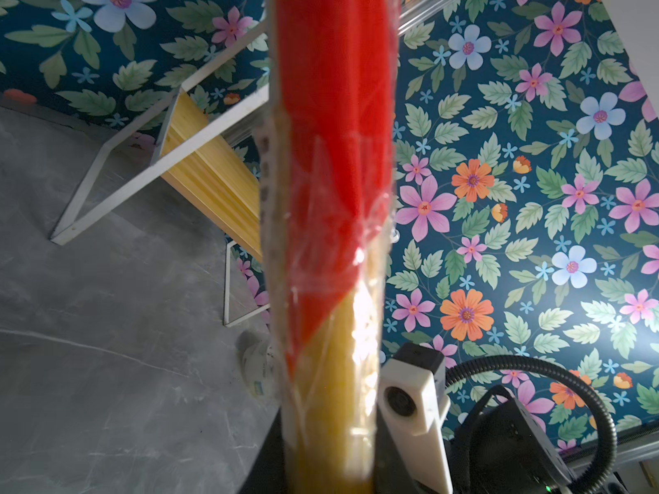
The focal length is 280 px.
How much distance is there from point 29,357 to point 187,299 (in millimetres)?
219

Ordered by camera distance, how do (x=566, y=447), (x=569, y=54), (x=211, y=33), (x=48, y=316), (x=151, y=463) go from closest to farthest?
(x=48, y=316)
(x=151, y=463)
(x=211, y=33)
(x=569, y=54)
(x=566, y=447)

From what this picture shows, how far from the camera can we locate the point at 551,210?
59.7 centimetres

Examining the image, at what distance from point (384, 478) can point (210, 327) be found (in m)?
0.493

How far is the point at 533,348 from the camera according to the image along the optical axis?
0.628 meters

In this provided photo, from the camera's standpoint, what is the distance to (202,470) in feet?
1.189

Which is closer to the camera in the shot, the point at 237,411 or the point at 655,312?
the point at 237,411

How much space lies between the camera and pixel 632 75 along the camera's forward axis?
0.555 meters

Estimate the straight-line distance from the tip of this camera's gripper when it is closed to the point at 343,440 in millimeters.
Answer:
41

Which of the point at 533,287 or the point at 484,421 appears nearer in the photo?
the point at 484,421

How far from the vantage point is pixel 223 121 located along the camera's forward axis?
280mm

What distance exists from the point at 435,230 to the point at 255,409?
51.7 cm

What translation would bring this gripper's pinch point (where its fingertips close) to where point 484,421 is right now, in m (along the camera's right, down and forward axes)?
(0.126, 0.081, 0.127)

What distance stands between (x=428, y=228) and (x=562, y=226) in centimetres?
28.0

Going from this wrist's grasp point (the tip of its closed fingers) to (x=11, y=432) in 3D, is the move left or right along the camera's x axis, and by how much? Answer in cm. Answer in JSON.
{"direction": "left", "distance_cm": 26.1}

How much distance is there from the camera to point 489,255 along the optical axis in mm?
629

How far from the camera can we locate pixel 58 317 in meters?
0.291

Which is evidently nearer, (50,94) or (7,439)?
(7,439)

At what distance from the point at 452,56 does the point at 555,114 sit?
24.8cm

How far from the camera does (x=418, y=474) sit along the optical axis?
63 mm

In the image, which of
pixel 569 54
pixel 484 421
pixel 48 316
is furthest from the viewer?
pixel 569 54

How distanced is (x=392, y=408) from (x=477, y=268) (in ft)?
1.839

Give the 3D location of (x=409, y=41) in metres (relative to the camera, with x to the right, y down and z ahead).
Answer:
(0.180, -0.433, 0.625)

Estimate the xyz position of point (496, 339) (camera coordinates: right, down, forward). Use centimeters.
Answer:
(39.4, 20.4, 64.3)

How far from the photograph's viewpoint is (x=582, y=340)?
1.993 ft

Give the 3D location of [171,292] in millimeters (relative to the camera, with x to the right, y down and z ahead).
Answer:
(-254, 68, 447)

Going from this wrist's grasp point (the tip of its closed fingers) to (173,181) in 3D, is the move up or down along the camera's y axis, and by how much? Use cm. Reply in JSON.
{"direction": "up", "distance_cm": 12.0}
